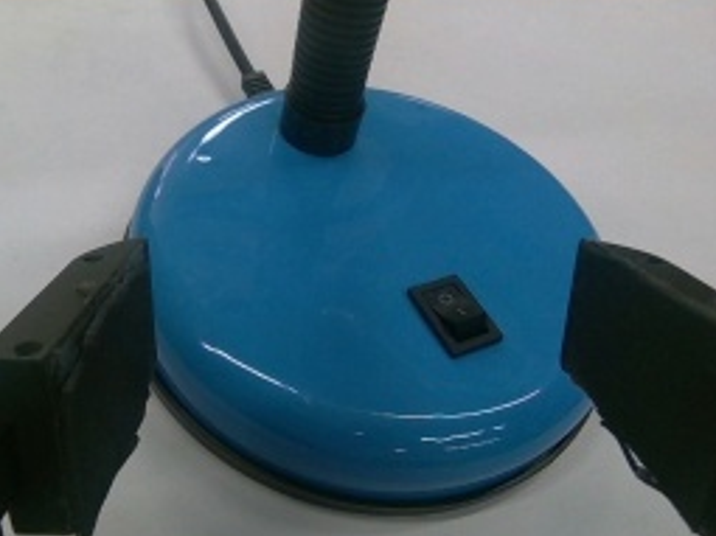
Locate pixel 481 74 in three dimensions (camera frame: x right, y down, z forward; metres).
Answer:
(0.054, -0.085, 0.275)

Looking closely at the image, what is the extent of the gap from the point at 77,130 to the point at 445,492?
0.166 meters

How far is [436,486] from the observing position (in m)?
0.138

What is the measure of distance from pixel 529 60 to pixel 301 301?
201 mm

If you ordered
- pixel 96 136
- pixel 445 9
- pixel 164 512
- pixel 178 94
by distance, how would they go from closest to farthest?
pixel 164 512 → pixel 96 136 → pixel 178 94 → pixel 445 9

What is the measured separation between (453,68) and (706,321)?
21.9cm

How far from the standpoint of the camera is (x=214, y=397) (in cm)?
13.5

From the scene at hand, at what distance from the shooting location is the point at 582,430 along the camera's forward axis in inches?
6.61

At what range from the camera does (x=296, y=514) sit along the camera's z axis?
0.450 ft

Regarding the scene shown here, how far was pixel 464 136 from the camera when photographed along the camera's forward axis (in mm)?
201

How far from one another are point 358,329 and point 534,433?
0.153ft

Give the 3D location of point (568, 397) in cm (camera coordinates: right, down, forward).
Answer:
(4.9, 3.1, 15.0)

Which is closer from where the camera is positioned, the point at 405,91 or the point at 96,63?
the point at 96,63

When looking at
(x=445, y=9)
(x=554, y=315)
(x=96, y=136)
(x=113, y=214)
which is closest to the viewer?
(x=554, y=315)

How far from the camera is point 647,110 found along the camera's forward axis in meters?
0.283

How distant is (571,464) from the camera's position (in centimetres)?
16.1

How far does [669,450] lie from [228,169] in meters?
0.128

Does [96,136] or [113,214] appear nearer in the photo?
[113,214]

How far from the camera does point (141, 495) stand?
13.2cm

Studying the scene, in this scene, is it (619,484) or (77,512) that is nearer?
(77,512)

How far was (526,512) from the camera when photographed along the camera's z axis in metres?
0.150

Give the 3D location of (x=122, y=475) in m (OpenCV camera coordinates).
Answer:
(-0.054, 0.047, 0.134)

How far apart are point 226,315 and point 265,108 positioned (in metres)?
0.079
